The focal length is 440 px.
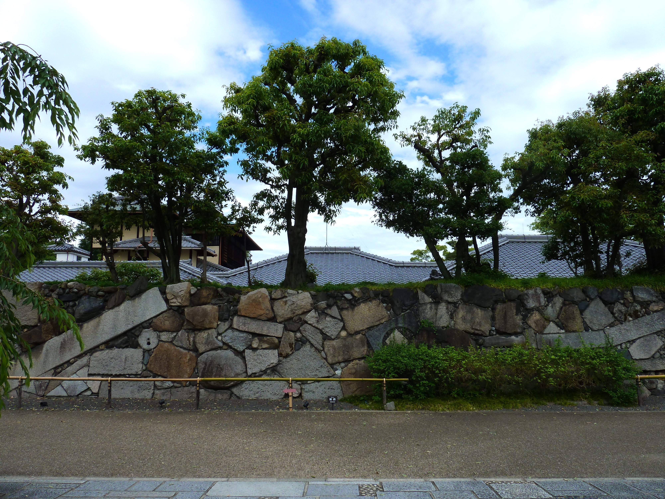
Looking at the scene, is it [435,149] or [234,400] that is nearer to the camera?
[234,400]

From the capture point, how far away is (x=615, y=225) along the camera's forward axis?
8.63 m

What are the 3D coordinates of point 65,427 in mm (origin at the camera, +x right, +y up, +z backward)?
(-3822, -2553, -6316)

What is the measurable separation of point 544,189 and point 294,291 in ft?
18.7

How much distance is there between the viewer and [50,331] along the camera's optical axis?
27.2ft

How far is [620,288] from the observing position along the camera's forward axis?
8.72m

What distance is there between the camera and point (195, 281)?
899cm

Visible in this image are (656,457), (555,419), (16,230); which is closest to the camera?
(16,230)

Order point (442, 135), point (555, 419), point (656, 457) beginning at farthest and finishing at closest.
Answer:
point (442, 135)
point (555, 419)
point (656, 457)

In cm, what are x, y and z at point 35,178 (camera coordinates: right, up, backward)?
(-625, 151, -930)

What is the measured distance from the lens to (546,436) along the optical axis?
584 centimetres

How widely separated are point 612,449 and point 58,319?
6.12 m

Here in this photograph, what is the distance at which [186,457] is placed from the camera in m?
5.05

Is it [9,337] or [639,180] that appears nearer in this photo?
[9,337]

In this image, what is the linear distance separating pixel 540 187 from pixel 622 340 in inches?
133

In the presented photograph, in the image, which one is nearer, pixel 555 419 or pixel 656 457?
pixel 656 457

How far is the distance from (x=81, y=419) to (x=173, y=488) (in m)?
3.58

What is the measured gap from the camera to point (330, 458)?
198 inches

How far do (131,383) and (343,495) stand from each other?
18.5ft

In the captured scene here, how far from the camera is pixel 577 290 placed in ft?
28.4

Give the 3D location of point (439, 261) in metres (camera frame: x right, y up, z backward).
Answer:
(2.29, -0.26, -9.38)

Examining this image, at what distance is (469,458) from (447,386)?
2.55m

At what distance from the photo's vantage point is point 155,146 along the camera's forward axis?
28.7 ft
